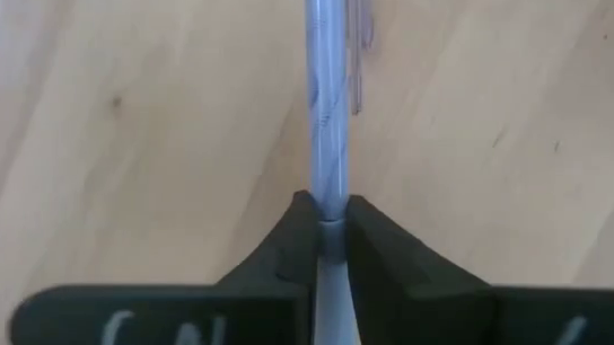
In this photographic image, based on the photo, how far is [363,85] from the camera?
147 mm

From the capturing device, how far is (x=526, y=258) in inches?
6.26

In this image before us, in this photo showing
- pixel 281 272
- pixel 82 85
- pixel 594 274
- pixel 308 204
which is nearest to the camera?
pixel 281 272

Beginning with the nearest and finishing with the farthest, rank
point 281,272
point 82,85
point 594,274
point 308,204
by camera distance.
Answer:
point 281,272 < point 308,204 < point 82,85 < point 594,274

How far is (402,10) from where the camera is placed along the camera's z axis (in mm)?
144

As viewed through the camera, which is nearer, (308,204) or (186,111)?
(308,204)

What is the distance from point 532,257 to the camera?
0.522ft

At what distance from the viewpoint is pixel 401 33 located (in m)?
0.14

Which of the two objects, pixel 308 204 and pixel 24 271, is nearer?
pixel 308 204

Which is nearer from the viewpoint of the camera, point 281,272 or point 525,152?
point 281,272

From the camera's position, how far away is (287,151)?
148mm

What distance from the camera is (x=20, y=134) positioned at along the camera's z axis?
14.1 cm

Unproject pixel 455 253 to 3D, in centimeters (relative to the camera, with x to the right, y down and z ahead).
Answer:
(6.2, 3.4, 15.7)

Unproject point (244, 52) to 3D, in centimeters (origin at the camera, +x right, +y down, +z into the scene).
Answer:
(-2.5, -4.7, 14.2)

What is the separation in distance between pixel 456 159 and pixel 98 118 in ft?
0.48

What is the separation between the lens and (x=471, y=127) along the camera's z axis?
151mm

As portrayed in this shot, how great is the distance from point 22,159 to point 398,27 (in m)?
0.16

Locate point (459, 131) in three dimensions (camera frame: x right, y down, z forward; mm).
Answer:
(62, -17, 151)

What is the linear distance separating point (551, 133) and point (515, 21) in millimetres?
48

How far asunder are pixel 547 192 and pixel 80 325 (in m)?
0.17

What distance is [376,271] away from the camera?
77mm

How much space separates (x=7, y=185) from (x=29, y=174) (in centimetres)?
1.0

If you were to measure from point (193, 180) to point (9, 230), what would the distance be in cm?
7.8
